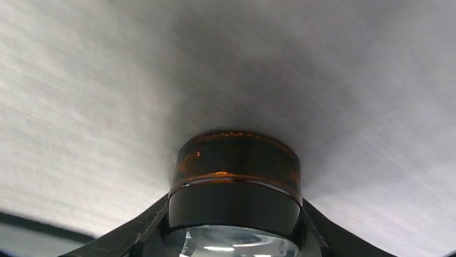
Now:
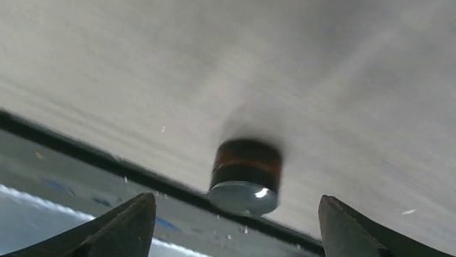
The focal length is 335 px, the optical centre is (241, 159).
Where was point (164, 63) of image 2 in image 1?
hidden
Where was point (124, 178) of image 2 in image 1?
hidden
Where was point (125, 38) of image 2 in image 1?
[156, 163]
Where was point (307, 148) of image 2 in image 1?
hidden
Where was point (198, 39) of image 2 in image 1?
hidden
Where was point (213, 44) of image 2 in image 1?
hidden
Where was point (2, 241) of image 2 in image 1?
out of view
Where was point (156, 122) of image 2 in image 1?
hidden
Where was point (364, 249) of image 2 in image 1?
on the gripper
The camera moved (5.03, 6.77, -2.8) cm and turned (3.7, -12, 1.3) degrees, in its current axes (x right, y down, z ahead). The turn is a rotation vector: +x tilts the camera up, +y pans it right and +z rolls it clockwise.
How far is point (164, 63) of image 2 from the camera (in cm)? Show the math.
Same point in image 1: hidden, so can't triangulate
Depth ≈ 16.8 cm
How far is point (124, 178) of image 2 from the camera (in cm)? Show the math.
Same point in image 1: hidden, so can't triangulate
Depth ≈ 27.8 cm
